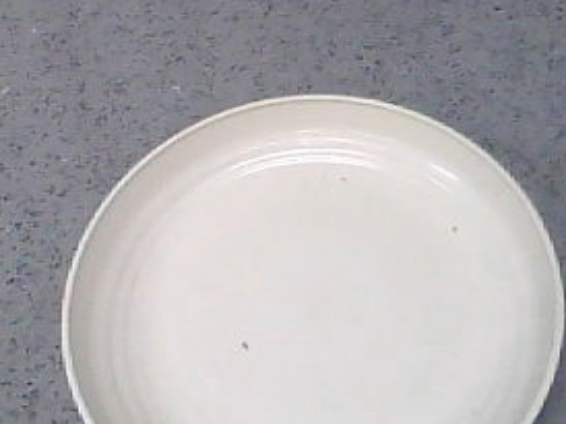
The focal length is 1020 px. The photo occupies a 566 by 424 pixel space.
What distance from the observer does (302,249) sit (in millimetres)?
439

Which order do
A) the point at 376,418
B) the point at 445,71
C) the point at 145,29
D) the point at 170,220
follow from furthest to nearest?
the point at 145,29
the point at 445,71
the point at 170,220
the point at 376,418

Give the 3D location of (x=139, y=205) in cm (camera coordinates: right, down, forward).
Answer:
(-6.2, -0.3, 44.4)

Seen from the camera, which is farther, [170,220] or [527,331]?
[170,220]

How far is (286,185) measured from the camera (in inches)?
18.00

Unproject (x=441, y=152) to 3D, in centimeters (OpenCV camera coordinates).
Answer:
(6.9, -2.6, 44.5)

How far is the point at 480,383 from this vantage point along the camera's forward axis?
396mm

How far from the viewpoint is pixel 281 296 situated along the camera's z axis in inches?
16.84

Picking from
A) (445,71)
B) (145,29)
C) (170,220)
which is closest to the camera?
(170,220)

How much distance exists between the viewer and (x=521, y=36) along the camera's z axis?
0.512 meters

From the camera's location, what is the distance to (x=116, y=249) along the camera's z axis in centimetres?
43.3

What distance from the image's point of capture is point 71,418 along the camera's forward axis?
0.415 metres

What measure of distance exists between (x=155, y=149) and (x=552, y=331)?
18.3cm

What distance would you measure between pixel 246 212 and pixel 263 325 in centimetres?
5.5

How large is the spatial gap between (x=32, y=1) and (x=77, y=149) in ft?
0.385

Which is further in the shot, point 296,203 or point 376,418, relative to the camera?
point 296,203

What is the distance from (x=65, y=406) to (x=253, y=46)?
0.205 meters

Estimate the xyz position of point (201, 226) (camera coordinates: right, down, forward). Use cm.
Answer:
(-3.5, 0.6, 44.8)

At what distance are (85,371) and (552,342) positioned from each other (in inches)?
6.84

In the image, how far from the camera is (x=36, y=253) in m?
0.463

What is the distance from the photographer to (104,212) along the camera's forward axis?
43.8 cm

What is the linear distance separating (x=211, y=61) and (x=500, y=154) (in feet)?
0.506

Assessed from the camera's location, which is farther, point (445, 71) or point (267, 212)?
point (445, 71)
